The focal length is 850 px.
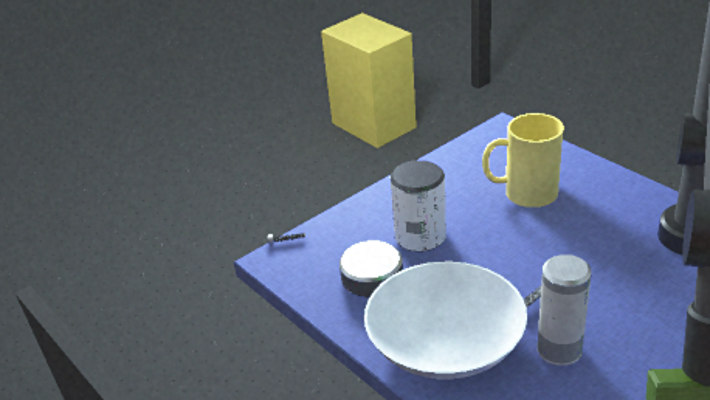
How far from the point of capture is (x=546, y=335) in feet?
3.217

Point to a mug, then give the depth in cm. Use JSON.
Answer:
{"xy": [530, 160], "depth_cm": 121.4}

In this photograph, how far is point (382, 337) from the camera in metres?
1.033

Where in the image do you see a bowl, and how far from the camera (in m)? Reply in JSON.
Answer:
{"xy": [445, 320], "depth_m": 1.076}

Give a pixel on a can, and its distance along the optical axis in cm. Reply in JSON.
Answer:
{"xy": [368, 267], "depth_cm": 112.6}

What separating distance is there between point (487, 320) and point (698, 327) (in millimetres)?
372

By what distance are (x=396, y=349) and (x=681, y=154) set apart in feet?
1.408

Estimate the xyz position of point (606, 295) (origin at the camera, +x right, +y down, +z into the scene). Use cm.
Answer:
(32.5, 12.4, 109.3)

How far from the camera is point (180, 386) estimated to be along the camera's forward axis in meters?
1.937

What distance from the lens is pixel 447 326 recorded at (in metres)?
1.067

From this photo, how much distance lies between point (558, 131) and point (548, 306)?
1.198ft

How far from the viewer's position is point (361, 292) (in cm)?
112.1

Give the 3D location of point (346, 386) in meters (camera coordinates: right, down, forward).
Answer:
(-0.019, 0.421, 1.892)

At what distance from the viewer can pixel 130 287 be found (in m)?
2.245

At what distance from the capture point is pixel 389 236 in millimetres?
1233

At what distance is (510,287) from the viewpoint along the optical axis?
1046 millimetres
